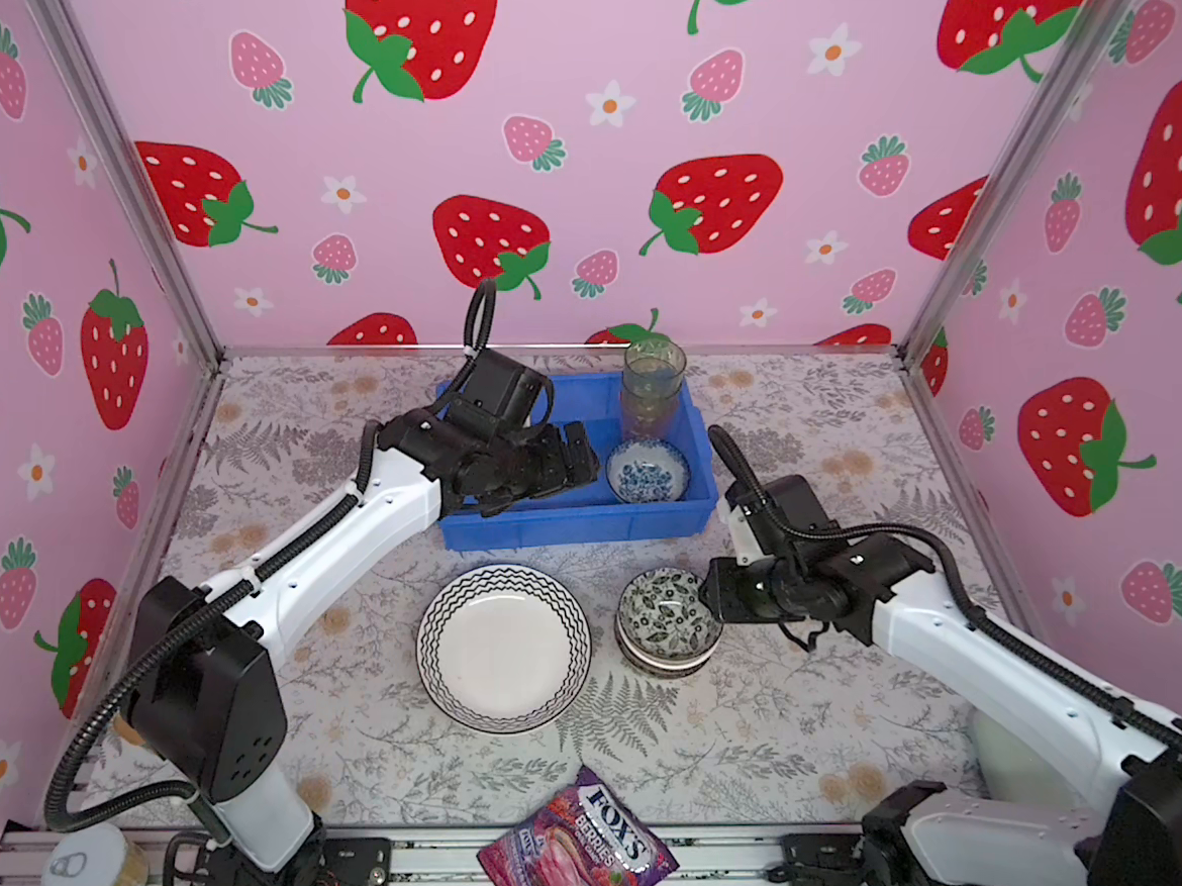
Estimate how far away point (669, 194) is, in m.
1.068
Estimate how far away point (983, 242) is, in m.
1.075
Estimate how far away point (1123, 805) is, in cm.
41.3
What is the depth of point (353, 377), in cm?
121.0
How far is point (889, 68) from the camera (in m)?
0.928
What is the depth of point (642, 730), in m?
0.853
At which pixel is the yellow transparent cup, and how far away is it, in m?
(652, 402), 1.009 m
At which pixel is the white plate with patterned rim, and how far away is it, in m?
(501, 648), 0.890 m
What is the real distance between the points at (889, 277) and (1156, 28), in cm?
43.6
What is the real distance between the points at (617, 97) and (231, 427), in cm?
74.4
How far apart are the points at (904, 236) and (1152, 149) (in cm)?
33.1
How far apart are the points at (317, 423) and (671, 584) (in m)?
0.600
